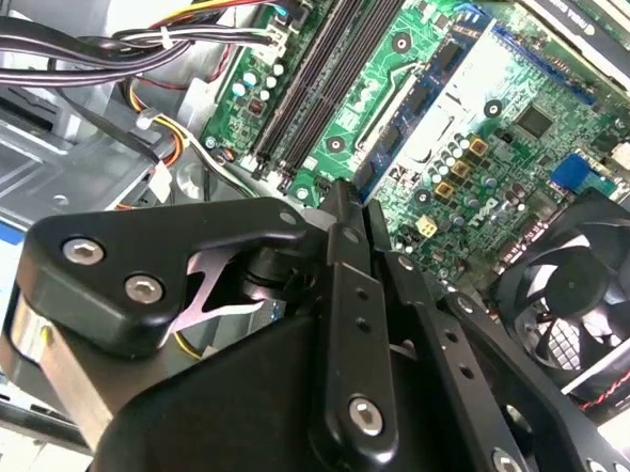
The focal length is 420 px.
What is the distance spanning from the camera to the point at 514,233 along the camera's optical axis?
32.1 centimetres

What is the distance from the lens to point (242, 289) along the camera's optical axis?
108mm

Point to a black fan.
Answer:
(578, 295)

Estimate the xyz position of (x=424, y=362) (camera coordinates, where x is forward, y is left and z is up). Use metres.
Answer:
(0.087, -0.023, -0.026)

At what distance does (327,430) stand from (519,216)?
0.980 ft

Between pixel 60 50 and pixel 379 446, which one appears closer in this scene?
pixel 379 446

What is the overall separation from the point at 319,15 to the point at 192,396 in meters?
0.243

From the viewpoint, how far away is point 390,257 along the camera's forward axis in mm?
125

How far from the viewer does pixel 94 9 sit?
0.878ft

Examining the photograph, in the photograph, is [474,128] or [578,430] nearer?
[578,430]

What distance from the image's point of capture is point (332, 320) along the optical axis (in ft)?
0.263

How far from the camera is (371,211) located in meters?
0.148

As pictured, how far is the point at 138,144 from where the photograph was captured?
0.227m

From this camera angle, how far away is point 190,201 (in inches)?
12.70

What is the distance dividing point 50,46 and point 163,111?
0.117 metres

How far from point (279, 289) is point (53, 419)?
16.8cm

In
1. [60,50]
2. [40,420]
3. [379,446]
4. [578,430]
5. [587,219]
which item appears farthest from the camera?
[587,219]

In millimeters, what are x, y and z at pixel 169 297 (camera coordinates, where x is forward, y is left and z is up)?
(73, 25, -11)
